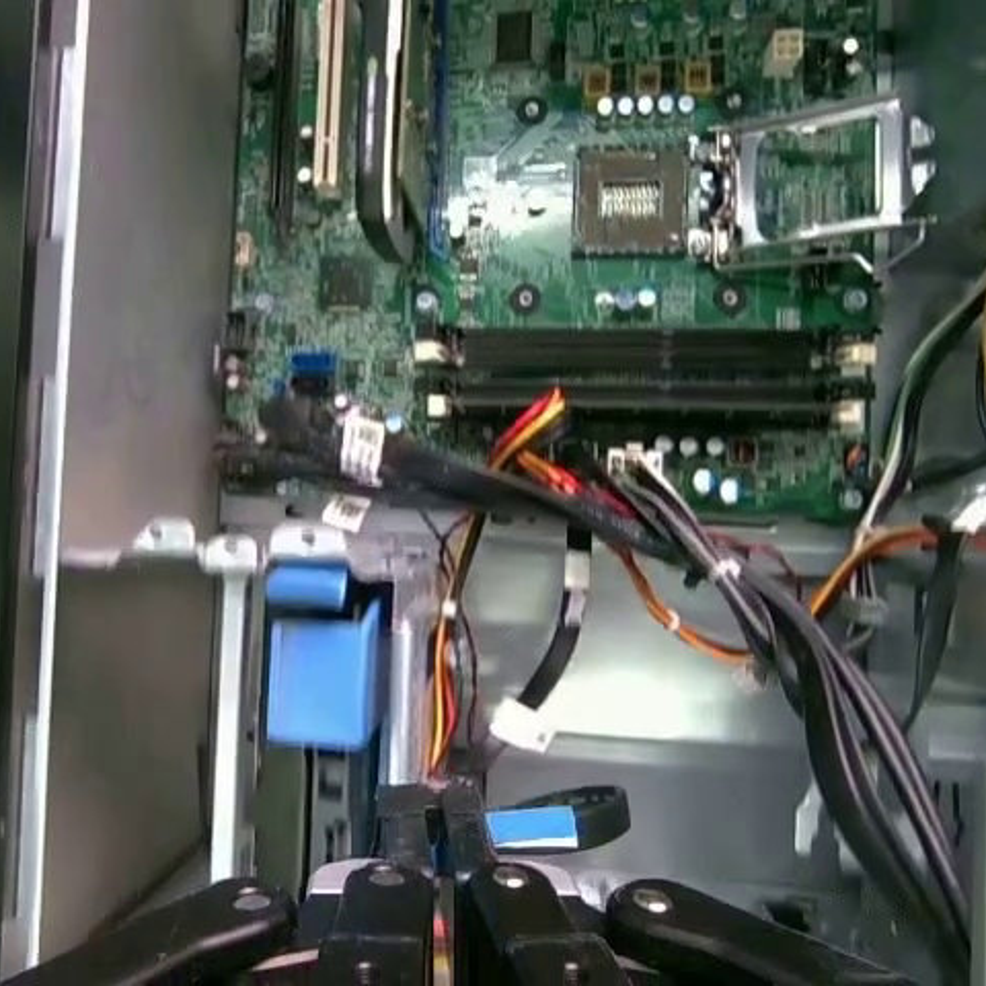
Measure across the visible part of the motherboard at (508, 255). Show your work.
Actual size ≈ 23.0 cm
Edges: (234, 251), (846, 261)
Size in the image = √((846 − 234)² + (261 − 251)²) = 612 px
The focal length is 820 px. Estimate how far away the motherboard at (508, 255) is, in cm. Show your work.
Depth = focal length × actual size ÷ size in the image = 820 × 23.0 ÷ 612 = 30.8 cm
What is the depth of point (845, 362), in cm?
27.7
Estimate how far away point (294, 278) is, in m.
0.328
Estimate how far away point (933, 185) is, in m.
0.262
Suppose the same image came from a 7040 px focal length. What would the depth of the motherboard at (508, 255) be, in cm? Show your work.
Depth = focal length × actual size ÷ size in the image = 7040 × 23.0 ÷ 612 = 264.6 cm
